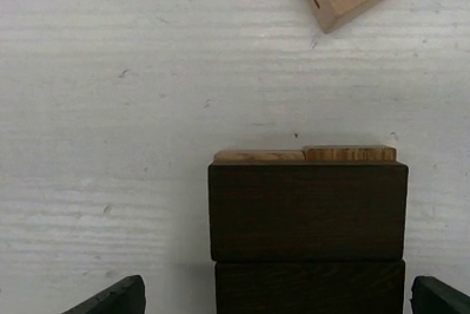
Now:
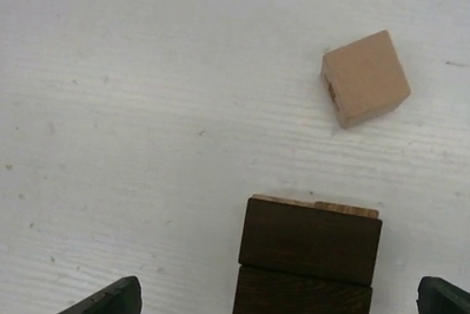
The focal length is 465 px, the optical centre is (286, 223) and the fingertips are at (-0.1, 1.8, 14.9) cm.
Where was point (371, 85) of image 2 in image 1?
out of view
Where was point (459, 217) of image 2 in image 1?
out of view
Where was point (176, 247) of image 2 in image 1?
[123, 241]
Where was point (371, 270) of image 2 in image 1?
[400, 238]
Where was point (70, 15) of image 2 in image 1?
out of view
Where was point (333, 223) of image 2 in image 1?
[337, 182]
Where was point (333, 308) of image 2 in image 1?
[355, 297]
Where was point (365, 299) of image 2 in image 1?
[396, 277]
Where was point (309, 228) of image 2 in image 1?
[303, 194]
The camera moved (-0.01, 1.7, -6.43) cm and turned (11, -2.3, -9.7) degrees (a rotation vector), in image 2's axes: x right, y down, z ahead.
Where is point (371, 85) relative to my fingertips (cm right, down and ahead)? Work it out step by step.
Same point in image 1: out of view, so can't triangulate
Estimated depth ~ 19.7 cm
Right of the camera = (x - centre x) * depth / focal length = (371 - 286) * 19.7 / 465 = 3.6 cm
Down from the camera = (y - centre y) * depth / focal length = (85 - 223) * 19.7 / 465 = -5.8 cm
Offset = (right, down, depth) - fingertips = (3.6, -5.8, 19.7) - (-0.1, 1.8, 14.9) = (3.7, -7.6, 4.8) cm
Would closing now pinch that exact spot? no
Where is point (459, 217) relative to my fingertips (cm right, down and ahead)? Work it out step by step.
Same point in image 1: out of view, so can't triangulate
Estimated depth ~ 22.5 cm
Right of the camera = (x - centre x) * depth / focal length = (459 - 286) * 22.5 / 465 = 8.4 cm
Down from the camera = (y - centre y) * depth / focal length = (217 - 223) * 22.5 / 465 = -0.3 cm
Offset = (right, down, depth) - fingertips = (8.4, -0.3, 22.5) - (-0.1, 1.8, 14.9) = (8.5, -2.1, 7.6) cm
Would closing now pinch that exact spot? no
